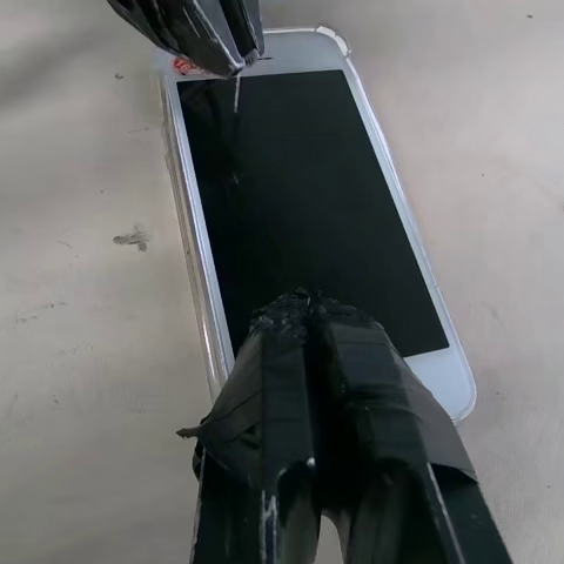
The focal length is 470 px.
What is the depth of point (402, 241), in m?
0.123
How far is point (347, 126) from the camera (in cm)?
13.3
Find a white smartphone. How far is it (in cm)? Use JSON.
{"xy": [294, 140], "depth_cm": 12.8}
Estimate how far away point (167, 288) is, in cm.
11.4
